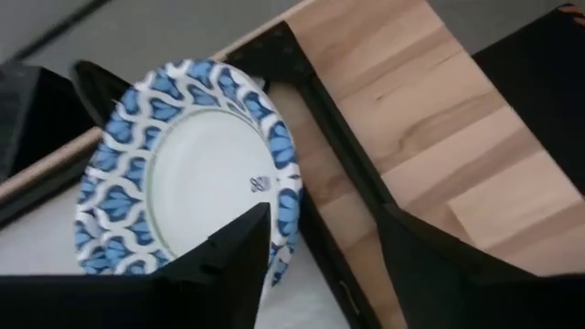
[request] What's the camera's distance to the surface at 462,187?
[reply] 9.0 inches
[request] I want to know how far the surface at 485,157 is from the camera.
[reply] 9.1 inches
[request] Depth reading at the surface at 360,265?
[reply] 9.3 inches
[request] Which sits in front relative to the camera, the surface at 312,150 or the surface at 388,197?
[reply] the surface at 388,197
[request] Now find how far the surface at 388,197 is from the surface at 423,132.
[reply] 2.6 inches
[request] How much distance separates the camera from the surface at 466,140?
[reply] 9.3 inches
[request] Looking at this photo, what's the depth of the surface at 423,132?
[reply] 9.6 inches
